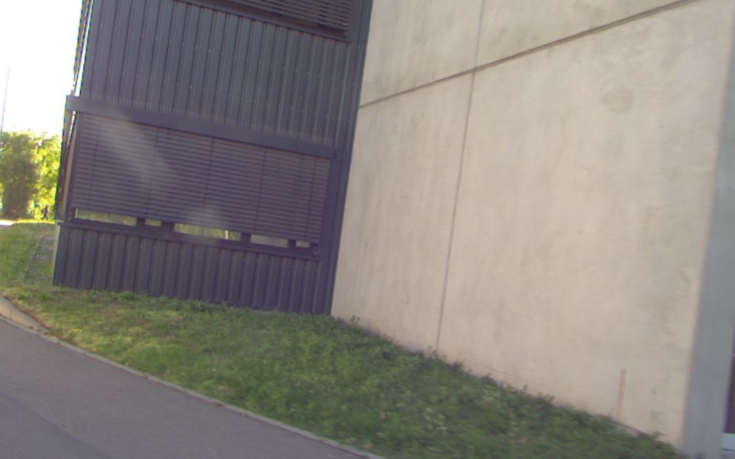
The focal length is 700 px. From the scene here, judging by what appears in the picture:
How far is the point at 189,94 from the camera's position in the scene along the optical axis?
34.9 ft

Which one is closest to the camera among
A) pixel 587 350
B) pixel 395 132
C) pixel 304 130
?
pixel 587 350

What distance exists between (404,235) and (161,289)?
3847 millimetres

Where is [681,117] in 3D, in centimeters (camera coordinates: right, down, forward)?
(248, -86, 591)

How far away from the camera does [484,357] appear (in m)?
7.79

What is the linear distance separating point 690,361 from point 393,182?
5.43 m

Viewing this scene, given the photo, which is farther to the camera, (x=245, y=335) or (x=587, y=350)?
(x=245, y=335)

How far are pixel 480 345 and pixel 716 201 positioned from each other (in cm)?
302

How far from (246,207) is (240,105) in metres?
1.59

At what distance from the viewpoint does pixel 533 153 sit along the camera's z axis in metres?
7.50

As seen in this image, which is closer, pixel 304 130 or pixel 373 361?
pixel 373 361

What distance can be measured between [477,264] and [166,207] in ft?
16.2

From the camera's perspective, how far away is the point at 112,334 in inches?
293

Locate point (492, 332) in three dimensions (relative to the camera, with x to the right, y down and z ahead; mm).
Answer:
(1317, 1068, 7712)

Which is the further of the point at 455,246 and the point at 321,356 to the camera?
the point at 455,246

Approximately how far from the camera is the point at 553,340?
6.86 meters

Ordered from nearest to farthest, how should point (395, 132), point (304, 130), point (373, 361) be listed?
point (373, 361), point (395, 132), point (304, 130)

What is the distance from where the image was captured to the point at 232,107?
10927 mm

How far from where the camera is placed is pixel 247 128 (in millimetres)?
11002

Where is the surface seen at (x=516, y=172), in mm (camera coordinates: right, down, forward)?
(1572, -593, 7711)

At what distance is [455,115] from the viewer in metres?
8.99

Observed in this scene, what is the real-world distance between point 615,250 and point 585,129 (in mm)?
1221

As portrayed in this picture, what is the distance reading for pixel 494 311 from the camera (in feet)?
25.4
